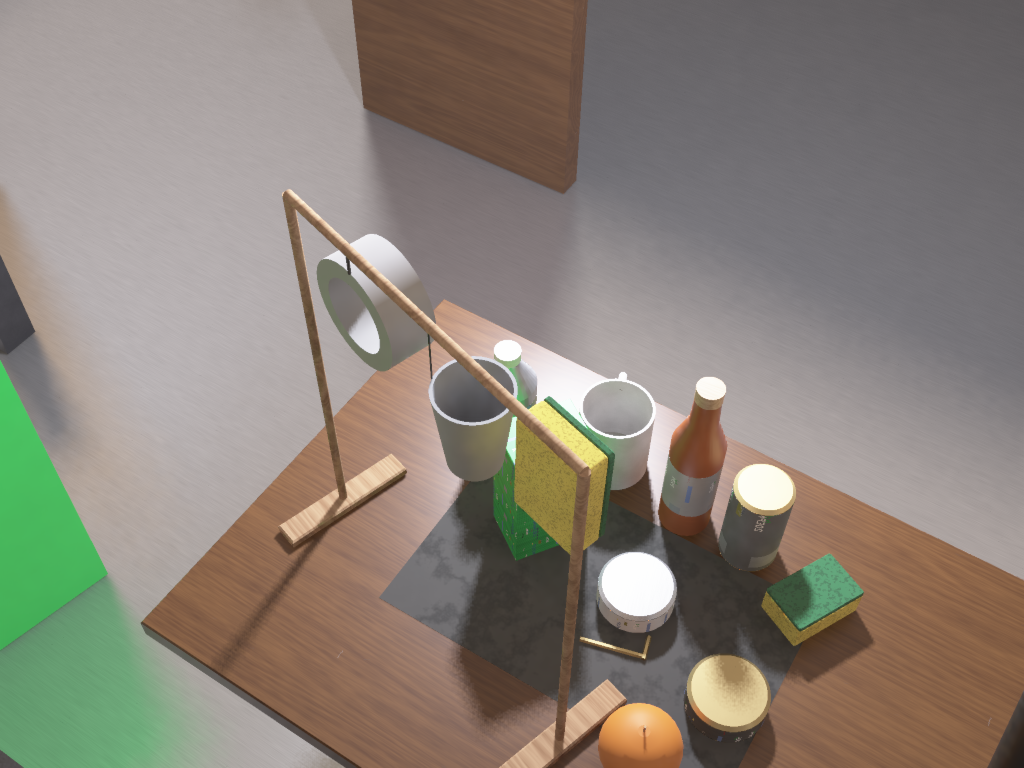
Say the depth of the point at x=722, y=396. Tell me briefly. Estimated at 1.19 metres.
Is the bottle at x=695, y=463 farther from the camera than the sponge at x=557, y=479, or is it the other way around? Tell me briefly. That's the bottle.
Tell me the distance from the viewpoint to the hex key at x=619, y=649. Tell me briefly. It's 1.26 metres away.
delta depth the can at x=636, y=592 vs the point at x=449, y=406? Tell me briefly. The can at x=636, y=592 sits 0.26 metres further back.
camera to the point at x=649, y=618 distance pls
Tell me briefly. Close to 1.25 metres.
